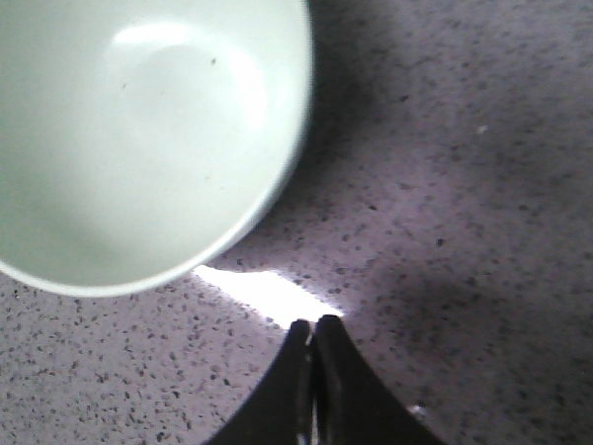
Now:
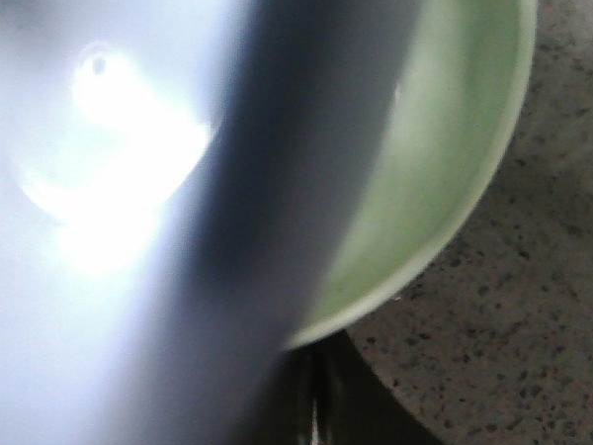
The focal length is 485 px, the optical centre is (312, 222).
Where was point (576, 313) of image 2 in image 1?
[409, 248]
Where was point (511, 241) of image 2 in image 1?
[361, 198]
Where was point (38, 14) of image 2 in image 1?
out of view
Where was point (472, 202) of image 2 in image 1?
[288, 161]
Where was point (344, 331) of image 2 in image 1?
on the gripper
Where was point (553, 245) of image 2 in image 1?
[391, 199]
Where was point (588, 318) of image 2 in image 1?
[417, 251]
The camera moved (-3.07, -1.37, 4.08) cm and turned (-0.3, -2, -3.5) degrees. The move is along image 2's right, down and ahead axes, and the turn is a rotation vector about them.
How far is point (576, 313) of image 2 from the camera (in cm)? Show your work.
In image 1: (409, 248)
Lens distortion: small
Without the rotation = (409, 248) rotated by (0.3, 2, 3.5) degrees = (425, 252)
Disparity in x = 425 - 576 = -151 px
Pixels from centre = 425 - 312 = 113 px
Depth = (focal length · move right - pixels from centre · move ahead) / disparity = (485 · (-3.07) - 113 · 4.08) / (-151) = (-1488.95 - 461.04) / (-151) = -1949.99 / (-151) = 12.9 cm
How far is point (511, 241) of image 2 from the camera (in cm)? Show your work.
In image 1: (361, 198)
Lens distortion: small
Without the rotation = (361, 198) rotated by (0.3, 2, 3.5) degrees = (380, 199)
Disparity in x = 380 - 511 = -131 px
Pixels from centre = 380 - 312 = 68 px
Depth = (focal length · move right - pixels from centre · move ahead) / disparity = (485 · (-3.07) - 68 · 4.08) / (-131) = (-1488.95 - 277.44) / (-131) = -1766.39 / (-131) = 13.5 cm
